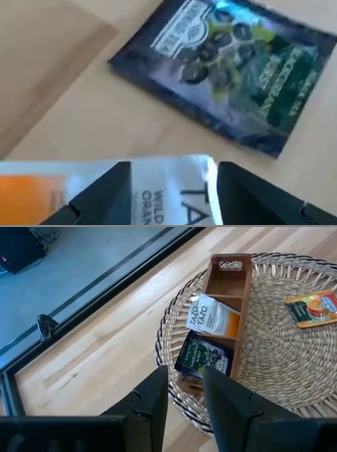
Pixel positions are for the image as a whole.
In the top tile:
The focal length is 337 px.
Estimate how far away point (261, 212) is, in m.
0.075
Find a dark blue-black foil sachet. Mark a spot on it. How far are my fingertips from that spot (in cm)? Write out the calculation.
Where the fingertips would meet: at (181, 174), depth: about 10.9 cm
Dark blue-black foil sachet: at (231, 61), depth: about 14.0 cm
Ahead = object depth - fingertip depth = 14.0 - 10.9 = 3.1 cm
Right of the fingertips: about 2.4 cm
Down from the fingertips: about -4.2 cm
Distance = sqrt(ahead^2 + right^2 + down^2) = sqrt(3.1^2 + 2.4^2 + (-4.2)^2) = 5.7 cm
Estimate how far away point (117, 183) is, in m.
0.088
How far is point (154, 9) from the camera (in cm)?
15.3
